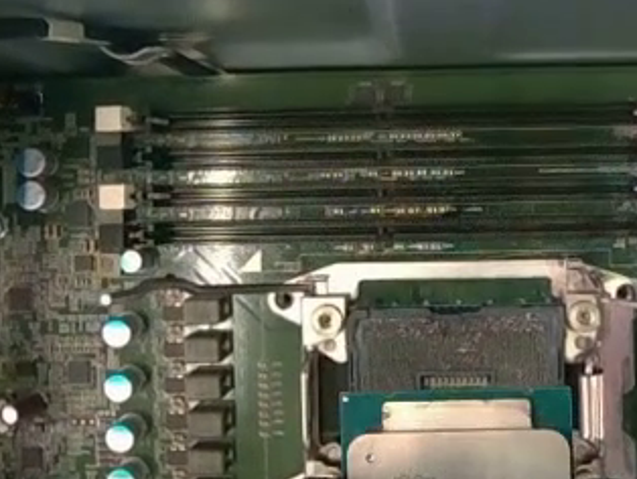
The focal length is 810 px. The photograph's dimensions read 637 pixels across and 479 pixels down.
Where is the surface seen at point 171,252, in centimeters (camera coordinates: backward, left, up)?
(-23.0, 4.0, -0.3)

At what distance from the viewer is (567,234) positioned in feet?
0.703

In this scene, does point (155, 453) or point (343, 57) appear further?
point (155, 453)

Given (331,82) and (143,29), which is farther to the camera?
(331,82)

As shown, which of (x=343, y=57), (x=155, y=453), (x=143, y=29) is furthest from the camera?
(x=155, y=453)

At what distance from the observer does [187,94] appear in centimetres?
22.6

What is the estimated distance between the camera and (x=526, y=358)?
21.6 centimetres

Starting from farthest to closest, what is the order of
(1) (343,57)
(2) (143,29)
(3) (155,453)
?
(3) (155,453), (1) (343,57), (2) (143,29)

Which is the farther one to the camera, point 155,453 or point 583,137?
point 155,453

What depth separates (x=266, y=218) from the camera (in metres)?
0.225

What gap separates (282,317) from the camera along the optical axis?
22.7 cm

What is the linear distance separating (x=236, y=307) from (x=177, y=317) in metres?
0.017

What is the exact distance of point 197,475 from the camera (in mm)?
231

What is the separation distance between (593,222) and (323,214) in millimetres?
74

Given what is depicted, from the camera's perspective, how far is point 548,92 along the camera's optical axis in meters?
0.212

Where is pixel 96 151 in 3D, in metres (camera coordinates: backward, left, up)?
(-0.214, 0.057, 0.023)

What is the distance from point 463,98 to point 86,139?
0.346 ft

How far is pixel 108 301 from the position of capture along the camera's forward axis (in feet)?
0.765

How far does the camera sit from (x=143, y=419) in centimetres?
23.4

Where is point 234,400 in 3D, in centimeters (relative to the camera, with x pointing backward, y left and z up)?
(-23.1, 2.3, -4.5)

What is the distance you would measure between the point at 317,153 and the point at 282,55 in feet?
0.091

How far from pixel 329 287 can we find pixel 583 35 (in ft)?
0.309

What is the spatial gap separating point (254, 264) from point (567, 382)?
0.301 feet
